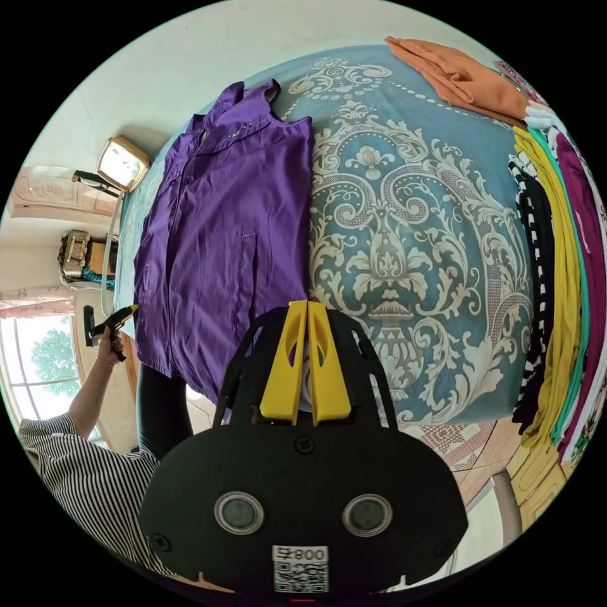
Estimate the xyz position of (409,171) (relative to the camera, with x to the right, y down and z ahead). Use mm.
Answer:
(135, -178, 166)

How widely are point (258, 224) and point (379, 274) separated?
19.3cm

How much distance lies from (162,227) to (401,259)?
642mm

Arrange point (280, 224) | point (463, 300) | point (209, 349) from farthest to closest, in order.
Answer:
point (209, 349) → point (280, 224) → point (463, 300)

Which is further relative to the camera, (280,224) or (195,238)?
(195,238)

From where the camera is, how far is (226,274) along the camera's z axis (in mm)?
283

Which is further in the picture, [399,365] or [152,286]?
[152,286]

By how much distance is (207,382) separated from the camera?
298mm

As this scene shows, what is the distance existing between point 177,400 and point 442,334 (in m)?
0.69

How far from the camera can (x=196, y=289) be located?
0.32 m

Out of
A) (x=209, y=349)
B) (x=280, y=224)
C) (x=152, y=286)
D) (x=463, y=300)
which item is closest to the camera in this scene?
(x=463, y=300)

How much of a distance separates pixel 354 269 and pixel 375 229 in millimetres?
56

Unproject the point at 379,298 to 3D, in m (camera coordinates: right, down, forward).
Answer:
(0.083, -0.012, 0.191)

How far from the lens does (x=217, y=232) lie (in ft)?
0.94

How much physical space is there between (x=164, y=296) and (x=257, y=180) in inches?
14.32

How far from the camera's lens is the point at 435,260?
16.2 cm

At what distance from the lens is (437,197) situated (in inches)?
6.09

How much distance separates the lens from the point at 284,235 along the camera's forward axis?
0.737 ft

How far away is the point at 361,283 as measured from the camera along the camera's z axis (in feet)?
0.65

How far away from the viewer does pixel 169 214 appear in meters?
0.38

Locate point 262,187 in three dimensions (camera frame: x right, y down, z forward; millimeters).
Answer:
(-71, -197, 245)

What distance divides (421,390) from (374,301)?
0.12 metres

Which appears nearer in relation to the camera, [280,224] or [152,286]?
[280,224]
